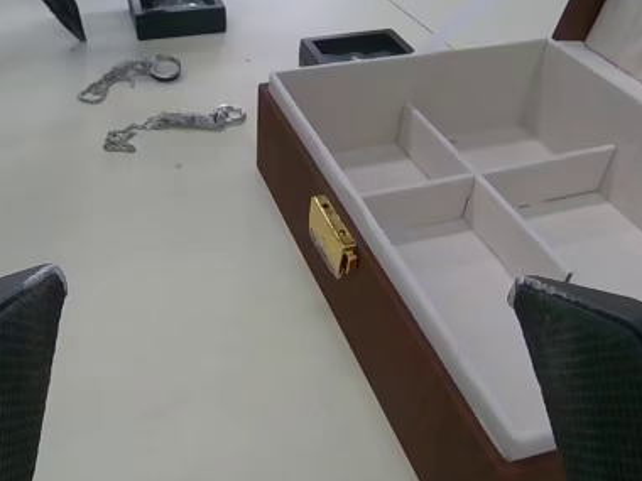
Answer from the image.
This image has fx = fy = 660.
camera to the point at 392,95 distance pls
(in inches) Its depth is about 14.0 inches.
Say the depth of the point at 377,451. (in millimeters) Depth: 237 millimeters.
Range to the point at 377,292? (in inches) I'd estimate 9.2 inches.
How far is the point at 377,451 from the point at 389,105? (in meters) Straight line: 0.190 meters.
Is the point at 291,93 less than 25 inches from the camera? yes
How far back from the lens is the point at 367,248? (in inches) Roughly 9.5 inches from the viewpoint.
